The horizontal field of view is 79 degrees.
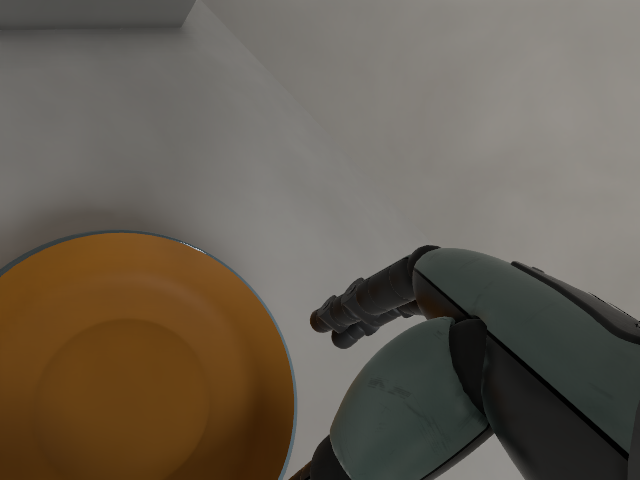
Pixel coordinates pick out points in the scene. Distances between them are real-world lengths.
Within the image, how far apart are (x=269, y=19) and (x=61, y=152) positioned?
83.4 centimetres

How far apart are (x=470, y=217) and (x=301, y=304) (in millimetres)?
811

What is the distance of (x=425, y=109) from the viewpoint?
0.974 metres

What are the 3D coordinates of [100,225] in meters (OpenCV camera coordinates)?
(-0.169, -0.011, 0.297)

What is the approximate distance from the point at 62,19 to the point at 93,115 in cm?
11.7

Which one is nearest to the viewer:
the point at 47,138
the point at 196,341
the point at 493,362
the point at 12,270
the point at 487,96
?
the point at 493,362

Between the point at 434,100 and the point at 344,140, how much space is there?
254mm

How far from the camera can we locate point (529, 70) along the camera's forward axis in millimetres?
873

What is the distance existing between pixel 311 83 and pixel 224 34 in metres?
0.403

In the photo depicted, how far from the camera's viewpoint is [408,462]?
7.3cm

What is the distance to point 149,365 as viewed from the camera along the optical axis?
0.839 ft

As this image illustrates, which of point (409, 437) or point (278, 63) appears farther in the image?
point (278, 63)

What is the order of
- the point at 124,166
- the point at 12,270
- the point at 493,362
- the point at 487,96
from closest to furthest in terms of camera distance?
1. the point at 493,362
2. the point at 12,270
3. the point at 124,166
4. the point at 487,96

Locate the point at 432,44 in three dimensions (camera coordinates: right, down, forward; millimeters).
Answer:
(263, -457, 904)

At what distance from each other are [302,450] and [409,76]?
2.921ft

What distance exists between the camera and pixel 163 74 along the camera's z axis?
46.7 centimetres

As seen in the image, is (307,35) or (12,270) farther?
(307,35)

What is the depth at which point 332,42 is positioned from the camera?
0.963 m

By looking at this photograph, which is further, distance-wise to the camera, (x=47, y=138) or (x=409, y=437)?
(x=47, y=138)

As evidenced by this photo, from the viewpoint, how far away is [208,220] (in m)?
0.379

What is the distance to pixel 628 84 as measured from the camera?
83.4cm

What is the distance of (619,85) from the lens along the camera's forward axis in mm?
839

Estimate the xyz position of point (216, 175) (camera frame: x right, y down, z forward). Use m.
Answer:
(-0.114, -0.071, 0.426)
